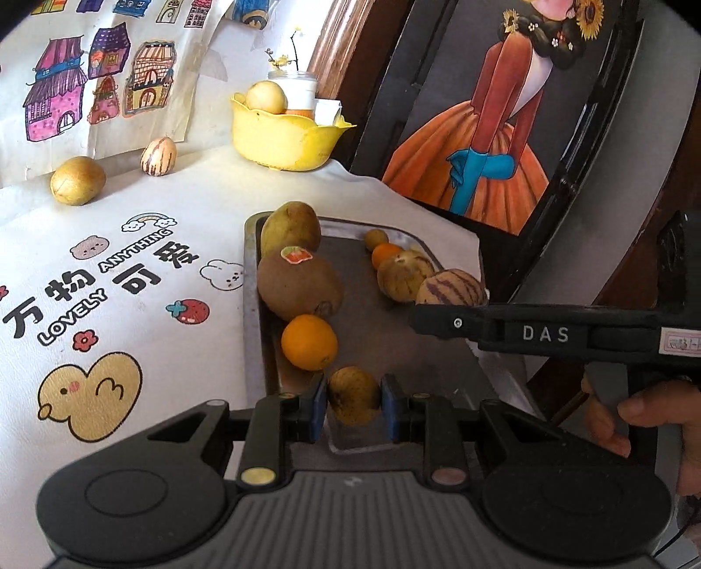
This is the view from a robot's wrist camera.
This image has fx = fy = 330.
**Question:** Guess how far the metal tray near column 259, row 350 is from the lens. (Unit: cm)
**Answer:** Roughly 18.3 cm from the viewpoint.

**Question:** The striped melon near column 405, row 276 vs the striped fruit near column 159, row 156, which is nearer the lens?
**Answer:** Pretty sure it's the striped melon.

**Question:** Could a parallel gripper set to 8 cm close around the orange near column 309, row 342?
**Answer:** Yep.

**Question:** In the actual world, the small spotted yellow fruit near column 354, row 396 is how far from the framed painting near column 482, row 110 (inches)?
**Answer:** It comes to 36.4 in.

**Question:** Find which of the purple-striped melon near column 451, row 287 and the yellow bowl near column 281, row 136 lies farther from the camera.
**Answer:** Probably the yellow bowl.

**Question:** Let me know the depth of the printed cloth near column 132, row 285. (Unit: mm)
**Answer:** I'd estimate 200 mm.

